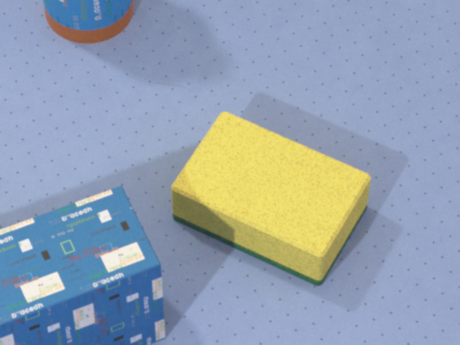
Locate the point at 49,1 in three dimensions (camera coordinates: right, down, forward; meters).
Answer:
(-0.127, -0.120, 1.226)

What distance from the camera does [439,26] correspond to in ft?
4.120

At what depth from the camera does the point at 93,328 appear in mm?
1061

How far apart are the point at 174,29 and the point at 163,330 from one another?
0.255 m

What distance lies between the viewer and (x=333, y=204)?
44.17 inches

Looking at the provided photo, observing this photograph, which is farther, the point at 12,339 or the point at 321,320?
the point at 321,320

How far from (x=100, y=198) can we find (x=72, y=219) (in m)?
0.022

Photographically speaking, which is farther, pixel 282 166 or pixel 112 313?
pixel 282 166

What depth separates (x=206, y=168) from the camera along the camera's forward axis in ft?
3.733

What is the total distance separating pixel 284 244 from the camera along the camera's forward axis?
43.74 inches

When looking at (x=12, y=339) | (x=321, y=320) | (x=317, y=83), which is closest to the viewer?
(x=12, y=339)

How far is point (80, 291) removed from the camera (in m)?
1.023

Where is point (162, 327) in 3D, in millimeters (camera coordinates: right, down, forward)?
(-42, 97, 1096)

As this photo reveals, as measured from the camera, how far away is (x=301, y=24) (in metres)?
1.256

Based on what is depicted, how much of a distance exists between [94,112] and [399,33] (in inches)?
8.96

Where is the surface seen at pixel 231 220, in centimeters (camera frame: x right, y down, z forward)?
(0.1, 3.1, 112.1)

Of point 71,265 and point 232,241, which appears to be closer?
point 71,265

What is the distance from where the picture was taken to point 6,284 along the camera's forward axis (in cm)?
102.6

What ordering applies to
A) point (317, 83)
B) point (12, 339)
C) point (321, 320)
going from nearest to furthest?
1. point (12, 339)
2. point (321, 320)
3. point (317, 83)

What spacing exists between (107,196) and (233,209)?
9.7 centimetres

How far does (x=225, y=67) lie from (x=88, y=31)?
0.101 metres

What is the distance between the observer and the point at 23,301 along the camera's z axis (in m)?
1.019

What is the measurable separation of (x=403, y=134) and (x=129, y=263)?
0.258 meters
